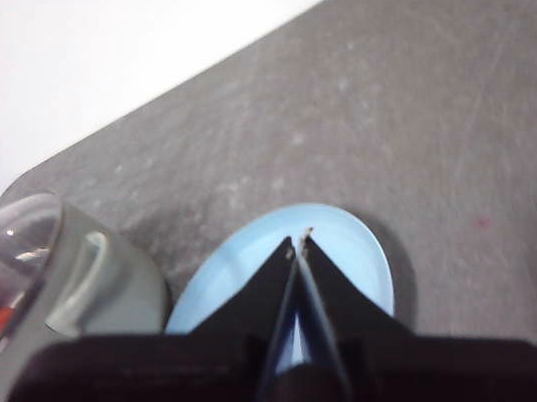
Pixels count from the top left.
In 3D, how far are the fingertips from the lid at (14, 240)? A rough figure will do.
42 centimeters.
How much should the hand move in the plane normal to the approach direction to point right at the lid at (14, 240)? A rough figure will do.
28 centimeters left; 16 centimeters down.
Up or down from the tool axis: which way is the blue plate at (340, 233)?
Down.
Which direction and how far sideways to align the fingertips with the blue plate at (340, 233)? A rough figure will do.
3 centimeters right.
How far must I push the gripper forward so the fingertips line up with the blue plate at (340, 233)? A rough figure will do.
20 centimeters.
